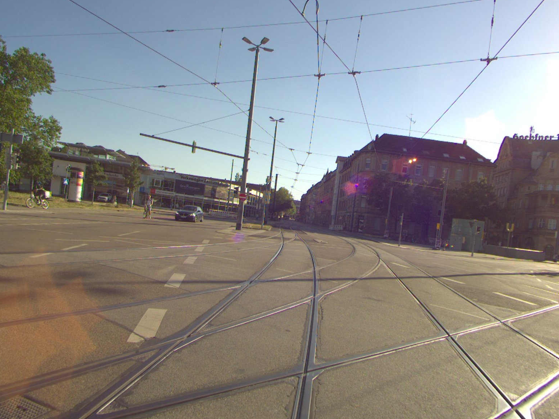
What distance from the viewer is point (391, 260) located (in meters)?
17.8

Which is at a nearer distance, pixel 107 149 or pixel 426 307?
pixel 426 307

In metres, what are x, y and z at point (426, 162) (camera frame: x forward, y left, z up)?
(67.85, -27.84, 8.65)

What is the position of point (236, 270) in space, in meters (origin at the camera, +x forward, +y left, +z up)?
(9.14, 1.12, -1.50)

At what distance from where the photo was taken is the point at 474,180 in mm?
59357

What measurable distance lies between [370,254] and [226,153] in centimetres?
1321

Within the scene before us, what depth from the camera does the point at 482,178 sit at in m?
59.0

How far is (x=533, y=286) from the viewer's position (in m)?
13.7

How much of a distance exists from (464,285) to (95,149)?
7715 cm

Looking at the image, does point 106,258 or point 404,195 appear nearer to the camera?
point 106,258

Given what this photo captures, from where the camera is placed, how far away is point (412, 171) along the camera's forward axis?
67.7 metres

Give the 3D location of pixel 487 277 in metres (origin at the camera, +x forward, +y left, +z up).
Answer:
(14.74, -8.67, -2.72)

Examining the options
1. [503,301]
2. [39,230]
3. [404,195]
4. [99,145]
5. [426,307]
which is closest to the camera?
[426,307]

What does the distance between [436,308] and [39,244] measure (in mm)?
9576

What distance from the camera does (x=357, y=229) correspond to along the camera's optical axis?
225ft

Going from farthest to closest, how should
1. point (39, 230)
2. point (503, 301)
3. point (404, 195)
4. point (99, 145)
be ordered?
point (99, 145) → point (404, 195) → point (39, 230) → point (503, 301)

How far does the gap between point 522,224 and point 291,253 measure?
7663cm

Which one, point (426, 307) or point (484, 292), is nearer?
point (426, 307)

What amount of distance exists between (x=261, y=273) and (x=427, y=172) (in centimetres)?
6592

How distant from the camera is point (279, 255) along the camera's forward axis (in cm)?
1369

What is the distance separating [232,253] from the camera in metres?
12.4

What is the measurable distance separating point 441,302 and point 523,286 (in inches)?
302

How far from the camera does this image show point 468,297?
9.47 meters
